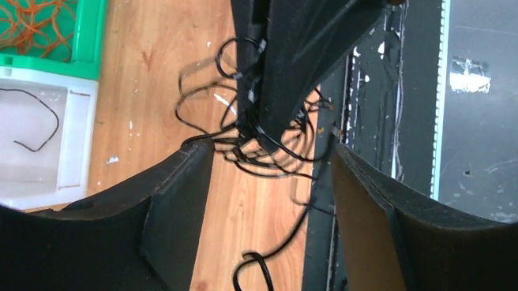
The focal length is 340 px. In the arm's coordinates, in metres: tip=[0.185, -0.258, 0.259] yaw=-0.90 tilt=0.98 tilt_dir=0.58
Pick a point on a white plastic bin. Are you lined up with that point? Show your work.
White plastic bin: pixel (23, 178)
Where the gripper would land if lowered vertically: (270, 147)
Offset right in the picture: about -0.227 m
Offset up in the picture: about -0.042 m
Picture right, in the arm's axes = (cos(yaw), sin(yaw)) = (cos(-0.90), sin(-0.90)) = (0.622, -0.783)
Picture up, in the arm's axes = (-sin(yaw), cos(yaw)) = (0.783, 0.622)
Move = offset right * picture right + offset up * picture up = -0.227 * (0.622, -0.783) + (-0.042) * (0.783, 0.622) = (-0.174, 0.152) m
Goal = tip + move = (0.185, -0.258) + (-0.174, 0.152) = (0.011, -0.106) m
Length of the move = sqrt((-0.174)^2 + 0.152^2) = 0.231 m
Lined up (within 0.02 m)? 0.231 >= 0.02, so no
